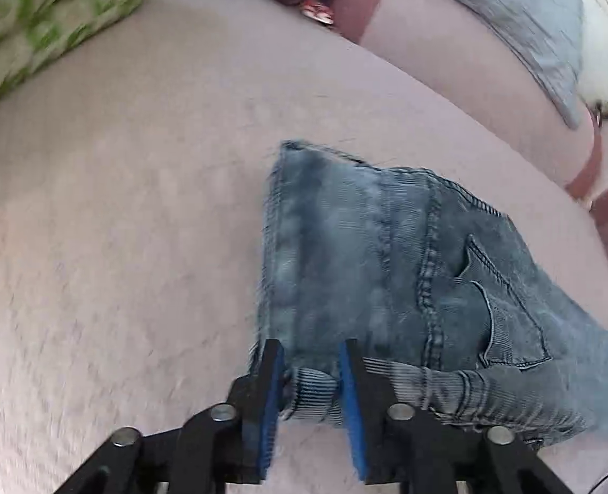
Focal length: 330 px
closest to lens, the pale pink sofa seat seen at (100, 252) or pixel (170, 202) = pale pink sofa seat seen at (100, 252)
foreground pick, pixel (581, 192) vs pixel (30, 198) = pixel (30, 198)
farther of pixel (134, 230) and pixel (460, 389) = pixel (134, 230)
